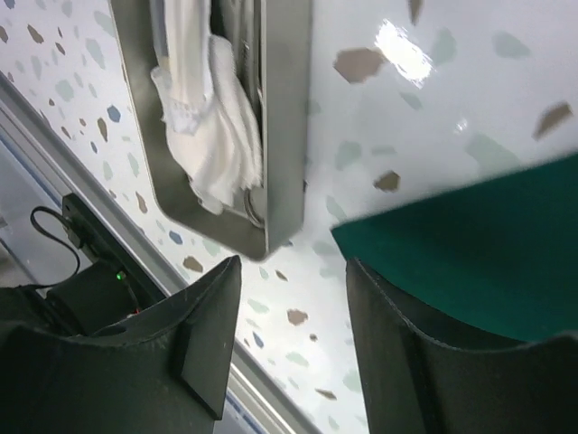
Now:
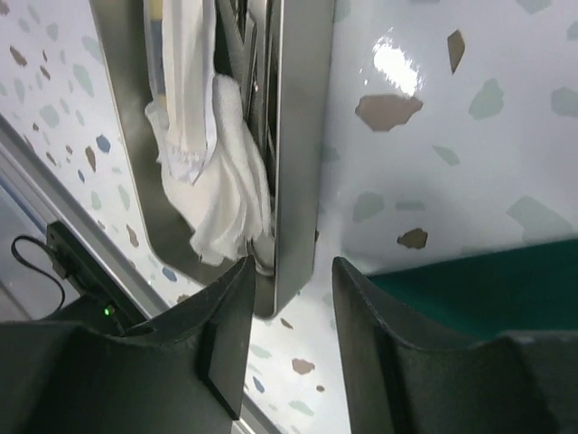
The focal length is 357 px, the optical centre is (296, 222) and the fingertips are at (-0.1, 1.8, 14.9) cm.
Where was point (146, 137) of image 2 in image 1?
[153, 102]
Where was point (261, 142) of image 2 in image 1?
[252, 97]
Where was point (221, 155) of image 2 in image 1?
[217, 108]
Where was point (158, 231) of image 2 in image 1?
[164, 189]
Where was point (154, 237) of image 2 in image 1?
[161, 194]
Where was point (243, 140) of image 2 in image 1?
[236, 94]
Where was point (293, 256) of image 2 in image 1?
[283, 208]
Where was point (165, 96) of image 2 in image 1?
[168, 57]
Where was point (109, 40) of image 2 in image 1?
[117, 8]
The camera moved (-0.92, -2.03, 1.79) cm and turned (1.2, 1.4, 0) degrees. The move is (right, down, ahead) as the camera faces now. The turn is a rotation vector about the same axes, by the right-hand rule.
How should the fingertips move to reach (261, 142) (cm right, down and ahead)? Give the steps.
Match in image 1: (252, 97)
Lens distortion: small
Without the rotation = (252, 97) rotated by (-1.2, -1.4, 0) degrees = (243, 105)
Parallax in y = 105 − 142 = -37 px
Pixels from centre = 105 − 222 = -117 px
Depth = (focal length × move down − pixels from centre × move ahead) / parallax = (357 × (-2.03) − (-117) × 1.79) / (-37) = (-724.71 − (-209.43)) / (-37) = -515.28 / (-37) = 13.9 cm
Right of the camera = (x − centre x) × depth / focal length = (261 − 296) × 13.9 / 357 = -1.4 cm
Down from the camera = (y − centre y) × depth / focal length = (142 − 222) × 13.9 / 357 = -3.1 cm
From the fingertips = (right, down, depth) − fingertips = (-1.4, -3.1, 13.9) − (-0.1, 1.8, 14.9) = (-1.3, -4.9, -1.0) cm
Between the fingers? no
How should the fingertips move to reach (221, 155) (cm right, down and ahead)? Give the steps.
Match in image 1: (217, 108)
Lens distortion: small
Without the rotation = (217, 108) rotated by (-1.2, -1.4, 0) degrees = (208, 116)
Parallax in y = 116 − 155 = -39 px
Pixels from centre = 116 − 222 = -106 px
Depth = (focal length × move down − pixels from centre × move ahead) / parallax = (357 × (-2.03) − (-106) × 1.79) / (-39) = (-724.71 − (-189.74)) / (-39) = -534.97 / (-39) = 13.7 cm
Right of the camera = (x − centre x) × depth / focal length = (221 − 296) × 13.7 / 357 = -2.9 cm
Down from the camera = (y − centre y) × depth / focal length = (155 − 222) × 13.7 / 357 = -2.6 cm
From the fingertips = (right, down, depth) − fingertips = (-2.9, -2.6, 13.7) − (-0.1, 1.8, 14.9) = (-2.8, -4.4, -1.2) cm
Between the fingers? no
